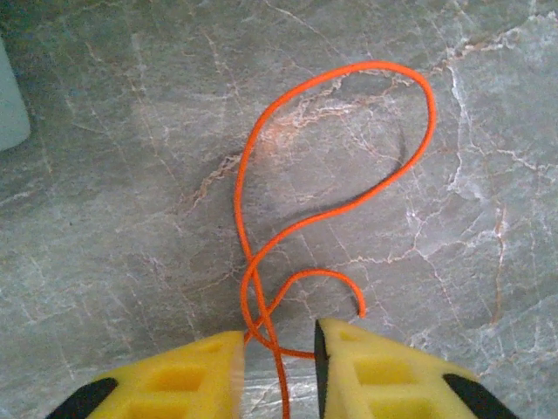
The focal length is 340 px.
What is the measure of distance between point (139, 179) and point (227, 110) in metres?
0.03

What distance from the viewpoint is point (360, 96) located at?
0.10m

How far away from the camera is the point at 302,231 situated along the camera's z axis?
0.11 meters

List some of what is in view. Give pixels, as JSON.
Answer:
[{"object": "orange cable", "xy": [242, 209]}]

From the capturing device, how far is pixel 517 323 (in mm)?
123

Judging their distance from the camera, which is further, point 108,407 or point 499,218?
point 499,218

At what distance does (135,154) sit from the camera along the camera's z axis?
3.78 inches

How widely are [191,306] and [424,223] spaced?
7.9cm

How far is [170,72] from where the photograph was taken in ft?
0.31

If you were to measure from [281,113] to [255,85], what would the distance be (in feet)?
0.04

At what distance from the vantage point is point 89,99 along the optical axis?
93 millimetres

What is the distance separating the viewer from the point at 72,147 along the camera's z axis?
93mm

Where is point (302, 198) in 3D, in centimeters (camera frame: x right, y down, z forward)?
(0.9, -0.4, 10.5)

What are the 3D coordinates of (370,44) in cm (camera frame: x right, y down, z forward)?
(2.9, -5.0, 10.4)

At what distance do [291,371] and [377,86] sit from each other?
94 mm

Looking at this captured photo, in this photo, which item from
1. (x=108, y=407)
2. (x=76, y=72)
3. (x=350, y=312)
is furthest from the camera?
(x=350, y=312)

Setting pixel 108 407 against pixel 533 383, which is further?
pixel 533 383

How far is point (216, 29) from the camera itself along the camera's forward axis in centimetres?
9.6
